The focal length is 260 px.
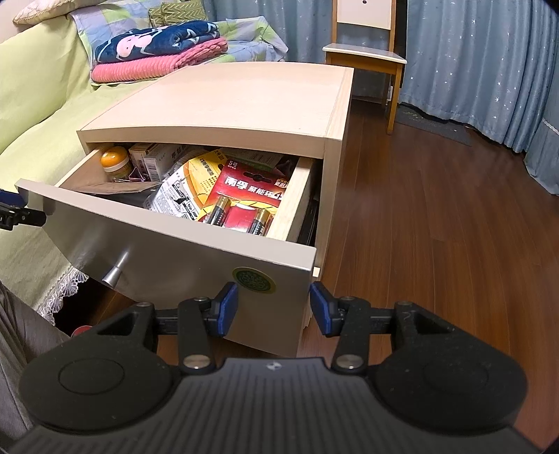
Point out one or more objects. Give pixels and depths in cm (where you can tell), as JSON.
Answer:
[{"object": "wooden chair", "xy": [370, 52], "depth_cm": 93.2}, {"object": "red battery pack", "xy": [244, 199], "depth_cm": 26.0}, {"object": "printed package", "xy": [182, 192], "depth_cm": 27.6}, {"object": "metal knob", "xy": [114, 274]}, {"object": "pale wooden nightstand", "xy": [244, 94], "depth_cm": 31.3}, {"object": "orange-lidded jar", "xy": [114, 158], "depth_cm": 32.1}]

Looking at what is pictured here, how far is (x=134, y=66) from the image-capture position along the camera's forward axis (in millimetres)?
740

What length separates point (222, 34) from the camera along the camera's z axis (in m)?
1.233

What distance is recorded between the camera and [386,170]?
0.974m

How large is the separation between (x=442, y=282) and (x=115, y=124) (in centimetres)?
81.9

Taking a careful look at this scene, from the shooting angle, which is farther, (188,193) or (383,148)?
(383,148)

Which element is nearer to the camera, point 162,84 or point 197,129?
point 197,129

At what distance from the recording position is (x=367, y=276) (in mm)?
650

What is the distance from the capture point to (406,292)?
0.604 meters

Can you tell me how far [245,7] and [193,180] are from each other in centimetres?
159.8

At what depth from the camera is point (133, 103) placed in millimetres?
344

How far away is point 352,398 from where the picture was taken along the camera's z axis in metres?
0.043

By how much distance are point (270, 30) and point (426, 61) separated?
3.074 feet

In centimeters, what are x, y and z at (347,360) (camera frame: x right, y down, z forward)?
(1.8, 3.4, 5.6)

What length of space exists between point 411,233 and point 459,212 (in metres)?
0.271

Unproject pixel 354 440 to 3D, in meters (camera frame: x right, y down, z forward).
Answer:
(0.014, 0.038, 0.032)

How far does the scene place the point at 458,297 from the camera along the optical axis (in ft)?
1.868

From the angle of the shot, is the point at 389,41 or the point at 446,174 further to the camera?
the point at 389,41
